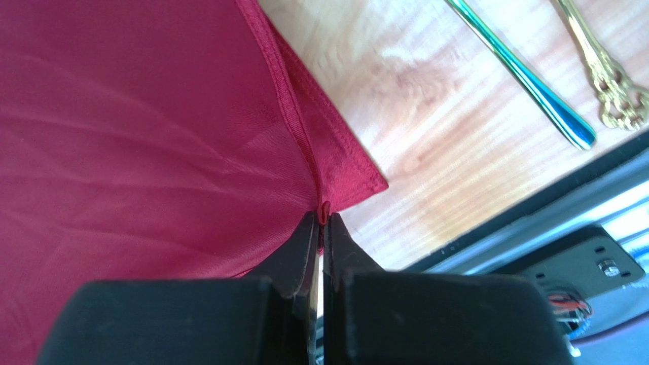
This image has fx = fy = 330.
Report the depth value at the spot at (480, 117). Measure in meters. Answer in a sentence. Looking through the camera, the spot at (480, 117) is about 0.169 m away.
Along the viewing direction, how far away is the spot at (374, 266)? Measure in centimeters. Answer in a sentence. From the viewpoint of this photo, the spot at (374, 266) is 8.5 cm away.
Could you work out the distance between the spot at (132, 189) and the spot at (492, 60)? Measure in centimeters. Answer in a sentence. distance from the spot at (132, 189) to the spot at (492, 60) is roughly 21.7 cm
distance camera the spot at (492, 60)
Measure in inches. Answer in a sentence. The spot at (492, 60) appears at a camera distance of 5.9 in.
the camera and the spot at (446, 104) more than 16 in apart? no
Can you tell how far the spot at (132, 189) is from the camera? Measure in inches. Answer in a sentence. The depth of the spot at (132, 189) is 8.2 in.
